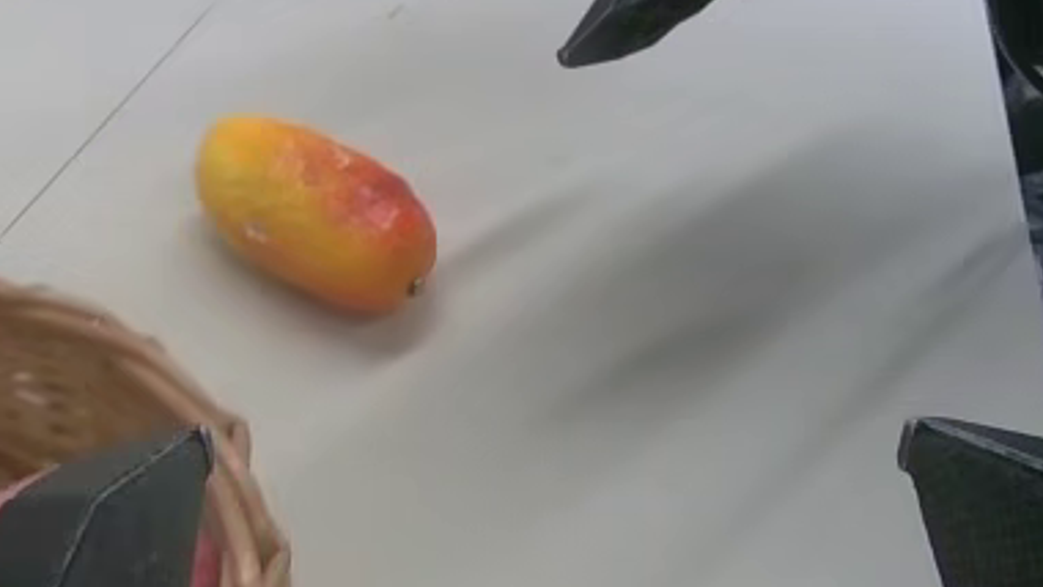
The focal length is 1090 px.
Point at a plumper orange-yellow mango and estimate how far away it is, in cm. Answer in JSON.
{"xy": [311, 209], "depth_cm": 36.9}
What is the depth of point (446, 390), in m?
0.354
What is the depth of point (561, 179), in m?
0.438
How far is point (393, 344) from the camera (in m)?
0.370
